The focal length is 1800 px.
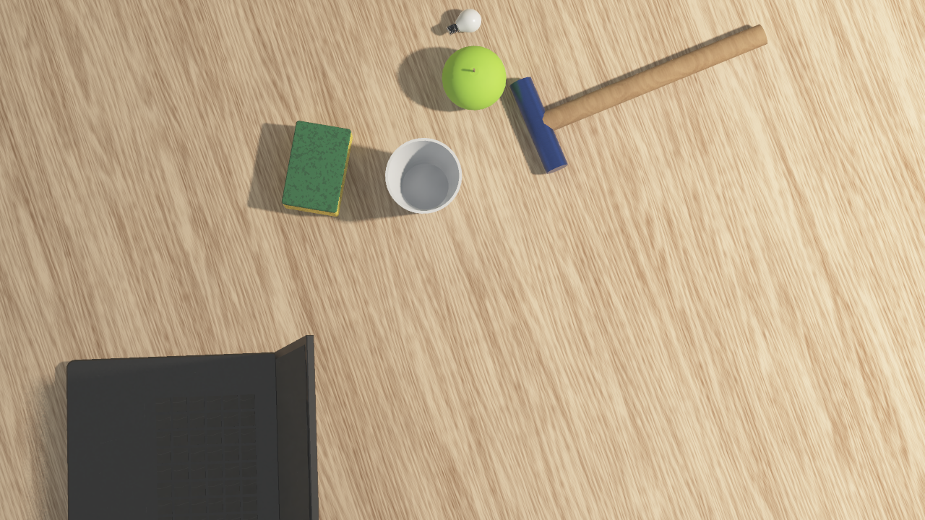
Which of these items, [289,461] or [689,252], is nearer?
[289,461]

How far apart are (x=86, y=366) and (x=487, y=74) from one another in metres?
0.558

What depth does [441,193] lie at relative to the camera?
2.063 m

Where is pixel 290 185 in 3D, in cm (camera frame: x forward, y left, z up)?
(203.2, 19.3, 8.4)

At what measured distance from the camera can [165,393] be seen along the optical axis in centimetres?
202.8

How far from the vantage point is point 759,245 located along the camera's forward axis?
2.058m

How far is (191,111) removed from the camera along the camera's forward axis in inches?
81.87

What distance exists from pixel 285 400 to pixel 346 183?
27.2 centimetres

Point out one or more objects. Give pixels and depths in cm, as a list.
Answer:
- hammer (619, 92): 205.4 cm
- sponge (317, 168): 203.4 cm

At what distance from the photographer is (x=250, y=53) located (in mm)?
2088

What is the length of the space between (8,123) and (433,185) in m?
0.495

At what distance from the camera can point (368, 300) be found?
2.052 m

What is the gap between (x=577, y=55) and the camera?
208.6 cm

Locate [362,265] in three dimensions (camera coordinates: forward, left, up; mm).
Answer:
(2057, 114, -6)

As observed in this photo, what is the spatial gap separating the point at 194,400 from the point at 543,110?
0.514 m

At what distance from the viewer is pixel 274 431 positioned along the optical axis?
2.022m
